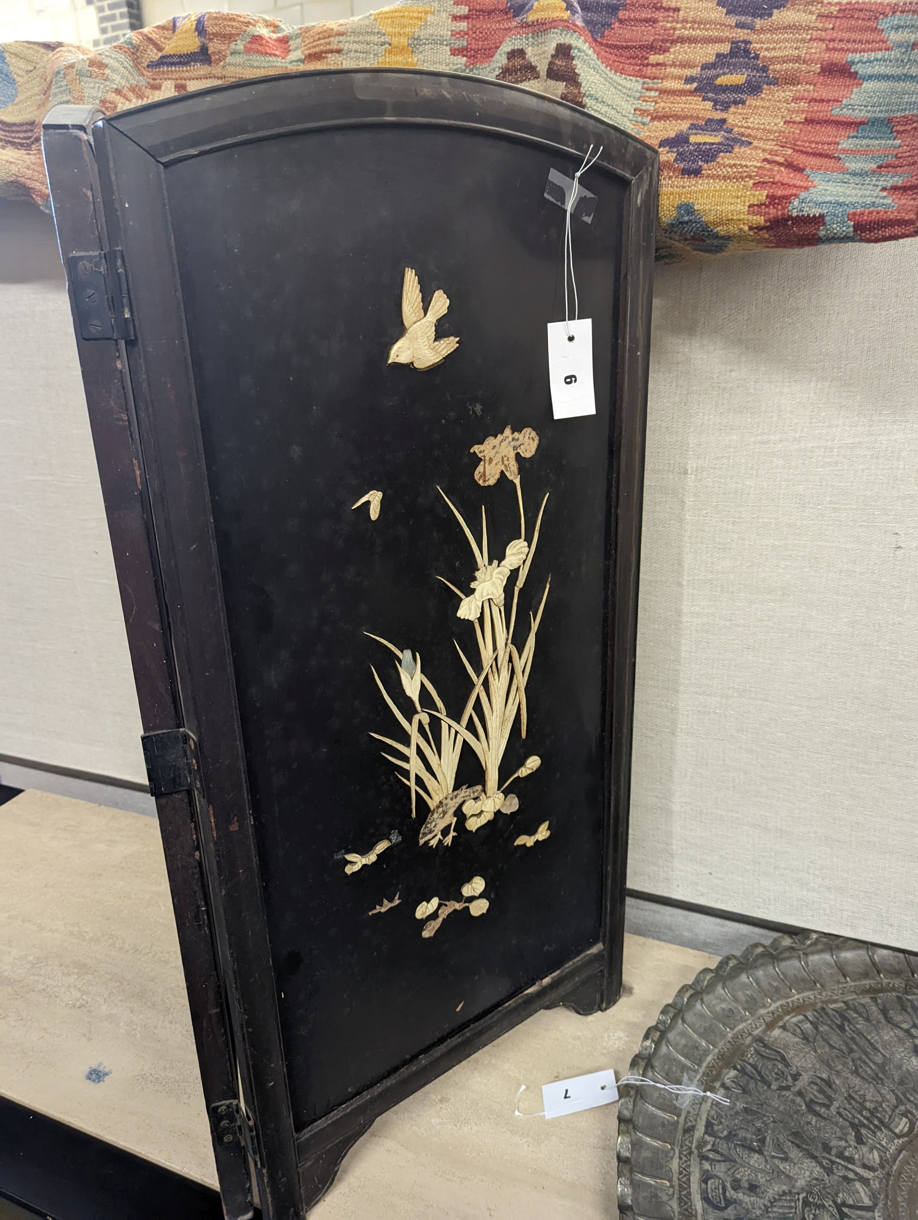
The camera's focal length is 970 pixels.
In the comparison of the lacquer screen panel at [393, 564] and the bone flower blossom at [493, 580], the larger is the lacquer screen panel.
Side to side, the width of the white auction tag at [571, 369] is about 2 cm.
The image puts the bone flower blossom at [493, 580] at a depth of 52 cm.
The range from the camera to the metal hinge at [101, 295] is 39 cm.
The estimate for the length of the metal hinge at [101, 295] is 3 cm.
